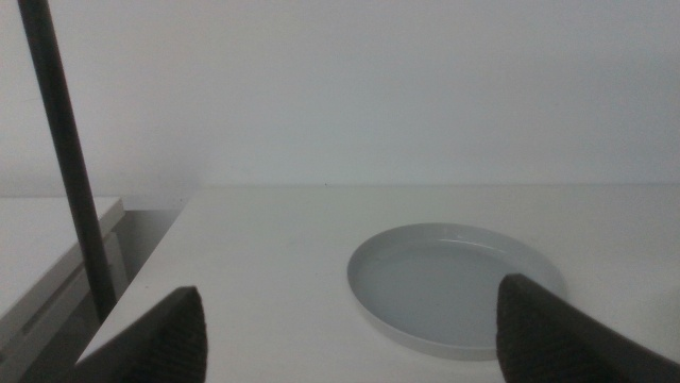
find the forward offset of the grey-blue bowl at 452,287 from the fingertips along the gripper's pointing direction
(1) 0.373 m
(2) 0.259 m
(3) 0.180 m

2

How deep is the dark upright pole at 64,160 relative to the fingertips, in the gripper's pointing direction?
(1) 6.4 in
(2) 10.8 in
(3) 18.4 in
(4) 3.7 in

2

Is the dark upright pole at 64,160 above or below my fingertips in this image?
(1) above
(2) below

1

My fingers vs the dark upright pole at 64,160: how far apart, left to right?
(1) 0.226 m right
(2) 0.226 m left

2

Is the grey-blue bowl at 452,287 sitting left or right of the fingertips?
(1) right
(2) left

1

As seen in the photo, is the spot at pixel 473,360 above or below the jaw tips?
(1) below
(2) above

1

